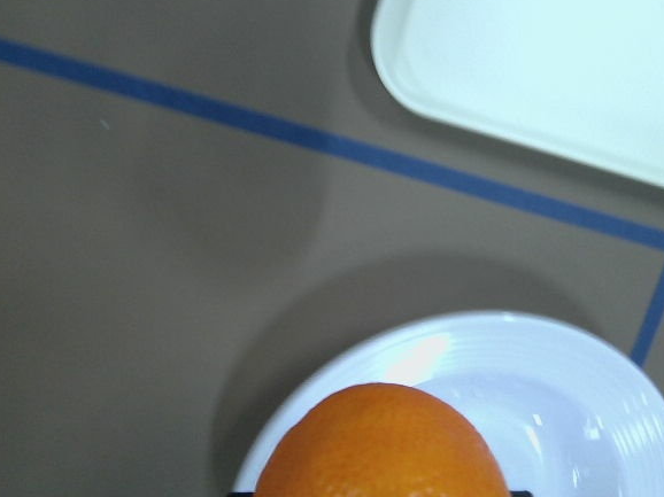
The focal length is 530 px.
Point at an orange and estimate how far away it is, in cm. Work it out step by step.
Position in the image: (376, 440)
Edge pixels: (282, 440), (483, 440)
Apparent span = 483 − 282 = 201 px
Actual span ≈ 5.4 cm
Depth = focal length × actual span ÷ apparent span = 530 × 5.4 ÷ 201 = 14.2 cm
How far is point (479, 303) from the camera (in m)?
0.27
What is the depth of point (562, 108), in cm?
26.1
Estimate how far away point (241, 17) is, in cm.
24.0
